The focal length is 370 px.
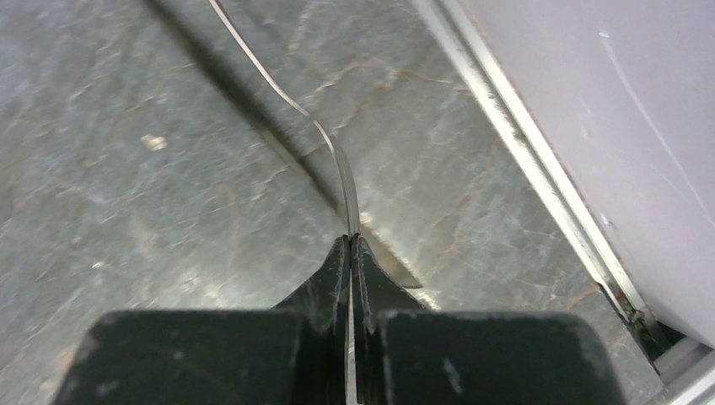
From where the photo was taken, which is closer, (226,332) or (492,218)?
(226,332)

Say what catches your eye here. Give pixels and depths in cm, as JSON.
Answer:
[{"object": "thin silvery utensil", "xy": [336, 153], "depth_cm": 19.6}]

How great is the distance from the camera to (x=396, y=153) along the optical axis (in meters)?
0.200

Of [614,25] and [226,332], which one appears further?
[614,25]

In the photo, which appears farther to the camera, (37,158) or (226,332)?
(37,158)

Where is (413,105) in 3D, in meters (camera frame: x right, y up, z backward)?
(0.031, 0.053, -0.197)

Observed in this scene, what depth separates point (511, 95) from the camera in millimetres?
248

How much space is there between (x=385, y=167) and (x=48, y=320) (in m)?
0.196

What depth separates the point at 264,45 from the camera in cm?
18.2

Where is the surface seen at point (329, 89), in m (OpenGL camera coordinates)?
(-0.014, 0.060, -0.190)

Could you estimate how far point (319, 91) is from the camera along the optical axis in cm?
18.9

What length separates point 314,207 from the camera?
199mm

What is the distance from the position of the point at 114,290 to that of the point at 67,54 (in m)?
0.119

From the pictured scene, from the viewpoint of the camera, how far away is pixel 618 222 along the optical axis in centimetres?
25.3

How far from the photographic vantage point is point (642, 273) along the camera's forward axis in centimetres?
27.0

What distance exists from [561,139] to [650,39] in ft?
0.345

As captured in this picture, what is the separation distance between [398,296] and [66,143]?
0.186 meters

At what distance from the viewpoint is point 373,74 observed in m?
0.192
